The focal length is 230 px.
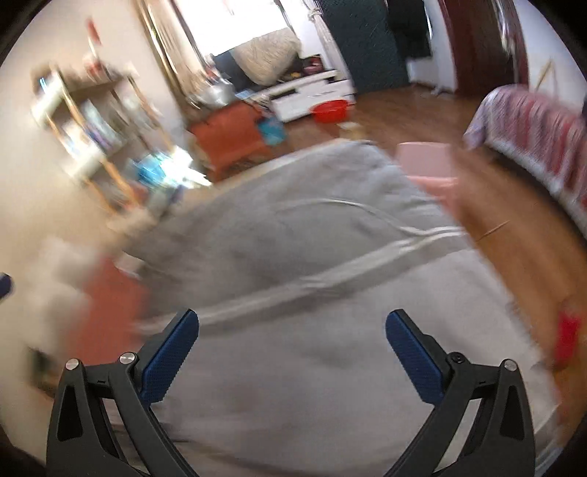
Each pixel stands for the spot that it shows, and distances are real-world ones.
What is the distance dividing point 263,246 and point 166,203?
735mm

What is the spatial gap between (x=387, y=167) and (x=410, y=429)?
41.7cm

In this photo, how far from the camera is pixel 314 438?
0.566 ft

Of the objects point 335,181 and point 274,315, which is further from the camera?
point 335,181

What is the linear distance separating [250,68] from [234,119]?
0.962 meters

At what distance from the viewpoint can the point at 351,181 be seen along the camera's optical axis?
0.393 meters

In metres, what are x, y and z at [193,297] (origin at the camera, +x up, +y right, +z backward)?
(-0.078, -0.166, -0.352)

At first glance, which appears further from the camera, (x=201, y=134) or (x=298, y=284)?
(x=201, y=134)

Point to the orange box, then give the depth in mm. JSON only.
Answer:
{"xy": [106, 308], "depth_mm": 296}

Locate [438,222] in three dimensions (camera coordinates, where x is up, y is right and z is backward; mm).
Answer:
(42, 214, -279)

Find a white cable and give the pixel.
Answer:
(343, 201)

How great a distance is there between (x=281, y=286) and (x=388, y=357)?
0.552 ft

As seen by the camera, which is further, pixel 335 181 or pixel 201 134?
pixel 201 134

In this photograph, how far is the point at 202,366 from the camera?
0.267 m

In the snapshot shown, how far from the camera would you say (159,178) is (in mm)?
912

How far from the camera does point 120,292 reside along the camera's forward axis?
0.343m

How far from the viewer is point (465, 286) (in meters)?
0.211

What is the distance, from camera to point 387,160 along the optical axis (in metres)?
0.401

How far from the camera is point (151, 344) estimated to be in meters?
0.076
